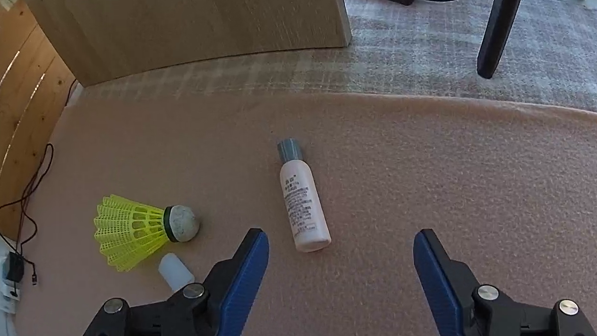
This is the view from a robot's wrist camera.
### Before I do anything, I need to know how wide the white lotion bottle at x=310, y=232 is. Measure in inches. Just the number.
0.8

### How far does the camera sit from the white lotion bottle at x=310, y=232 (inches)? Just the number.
6.2

